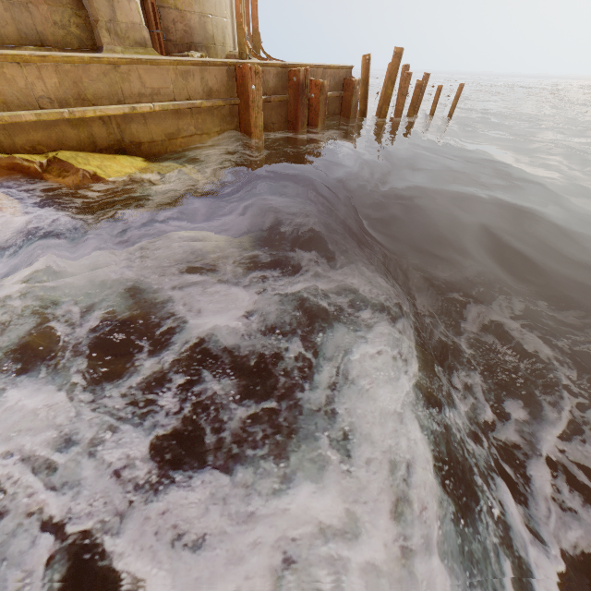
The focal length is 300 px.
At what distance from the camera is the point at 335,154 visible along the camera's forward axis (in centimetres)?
1022

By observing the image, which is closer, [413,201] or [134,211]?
[134,211]

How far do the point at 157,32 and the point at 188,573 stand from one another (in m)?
9.91

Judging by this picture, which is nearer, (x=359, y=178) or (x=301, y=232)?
(x=301, y=232)

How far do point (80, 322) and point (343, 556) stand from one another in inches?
104

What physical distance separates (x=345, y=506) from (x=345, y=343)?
4.91 feet

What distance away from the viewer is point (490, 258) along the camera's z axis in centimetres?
484

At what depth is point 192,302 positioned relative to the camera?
9.70 ft

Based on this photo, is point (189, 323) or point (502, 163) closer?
point (189, 323)

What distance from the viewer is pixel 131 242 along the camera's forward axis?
16.2 ft

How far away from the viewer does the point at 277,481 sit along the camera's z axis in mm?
1771

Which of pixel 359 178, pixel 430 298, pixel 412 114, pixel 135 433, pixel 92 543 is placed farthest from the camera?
pixel 412 114

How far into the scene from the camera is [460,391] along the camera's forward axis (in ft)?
9.21

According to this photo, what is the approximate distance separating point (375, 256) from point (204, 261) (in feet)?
9.00

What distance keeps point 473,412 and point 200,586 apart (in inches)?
94.8

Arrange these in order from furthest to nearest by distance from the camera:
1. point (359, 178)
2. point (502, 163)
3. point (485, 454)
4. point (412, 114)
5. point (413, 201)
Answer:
point (412, 114), point (502, 163), point (359, 178), point (413, 201), point (485, 454)

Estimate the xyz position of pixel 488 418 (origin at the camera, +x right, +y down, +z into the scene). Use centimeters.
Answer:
(170, 108, 260)

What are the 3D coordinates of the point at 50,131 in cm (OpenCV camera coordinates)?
(-379, -254, 457)

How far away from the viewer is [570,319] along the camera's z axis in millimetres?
3684

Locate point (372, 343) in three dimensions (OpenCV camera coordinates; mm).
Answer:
(763, 480, 2924)

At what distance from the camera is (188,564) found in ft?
5.18

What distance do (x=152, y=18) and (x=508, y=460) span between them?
10198 millimetres

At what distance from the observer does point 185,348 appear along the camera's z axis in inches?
103
